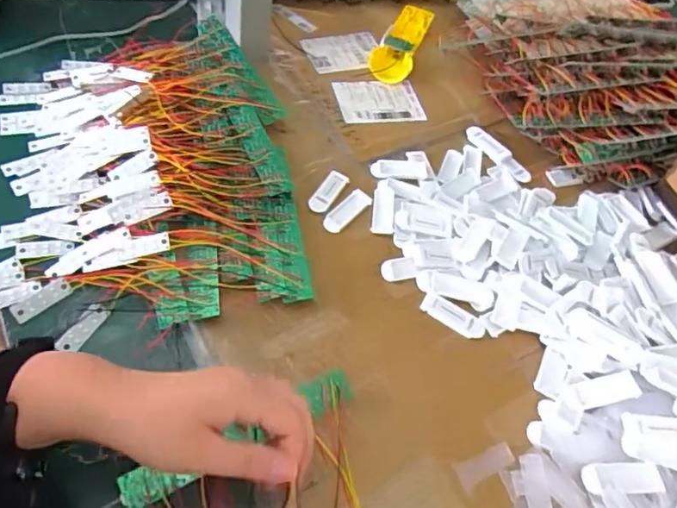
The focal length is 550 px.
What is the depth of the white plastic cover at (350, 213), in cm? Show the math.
Edge pixels: (326, 230), (366, 193)
Real size ≈ 5.4 cm
Apparent size = sqrt((366 - 326)^2 + (230 - 193)^2) = 54 px
Distance = focal length * real size / apparent size = 550 * 5.4 / 54 = 55.0 cm
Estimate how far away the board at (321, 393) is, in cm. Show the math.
Edge pixels: (306, 402), (349, 381)
Real size ≈ 3.7 cm
Apparent size = sqrt((349 - 306)^2 + (402 - 381)^2) = 48 px
Distance = focal length * real size / apparent size = 550 * 3.7 / 48 = 42.4 cm
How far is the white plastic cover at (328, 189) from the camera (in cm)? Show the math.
Edge pixels: (342, 173), (312, 212)
Real size ≈ 4.9 cm
Apparent size = sqrt((342 - 312)^2 + (212 - 173)^2) = 49 px
Distance = focal length * real size / apparent size = 550 * 4.9 / 49 = 55.0 cm
